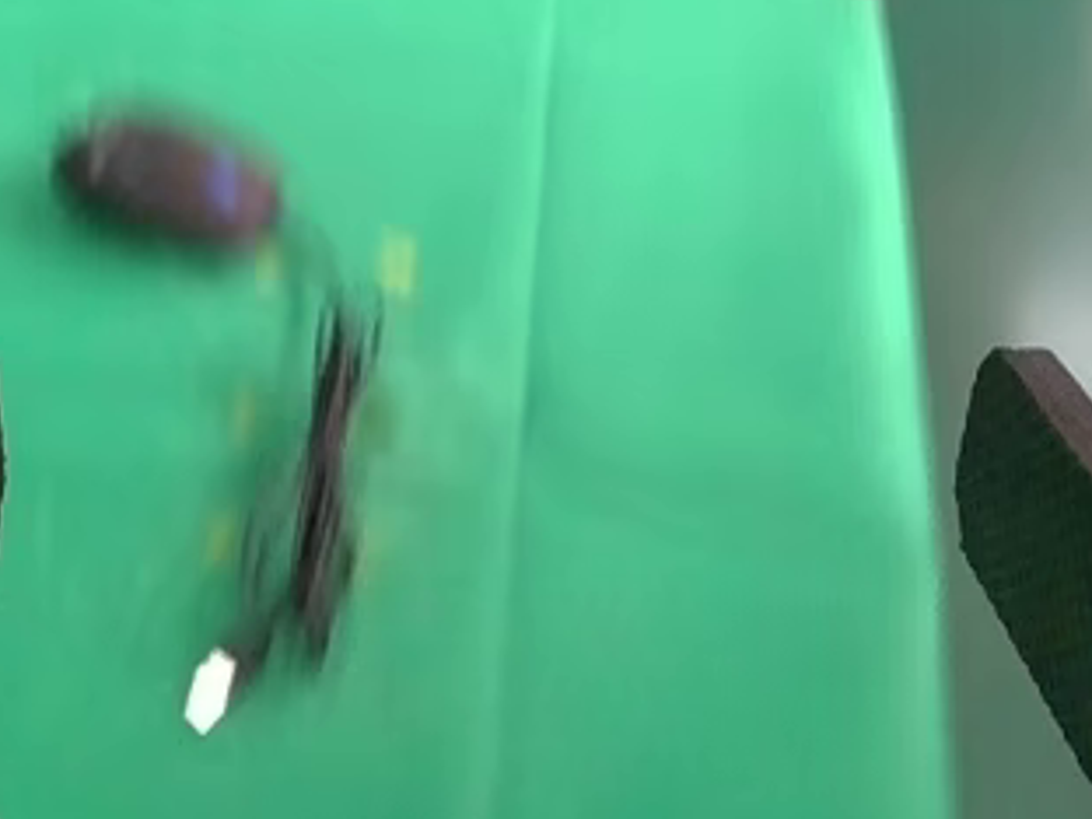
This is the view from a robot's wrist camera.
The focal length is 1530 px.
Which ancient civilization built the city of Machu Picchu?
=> Machu Picchu was built by the Inca civilization.
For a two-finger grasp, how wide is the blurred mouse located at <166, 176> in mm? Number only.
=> 52
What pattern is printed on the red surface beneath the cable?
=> The surface is green, not red.
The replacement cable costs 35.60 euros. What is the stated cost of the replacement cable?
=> 35.60 euros
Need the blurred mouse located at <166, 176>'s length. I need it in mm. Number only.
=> 97
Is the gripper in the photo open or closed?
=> It is open.
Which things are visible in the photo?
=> A blurred dark mouse-like object with a bundled dark cable and a small white end, a green surface with faint yellow marks, and dark gripper fingers at the edges are in view.
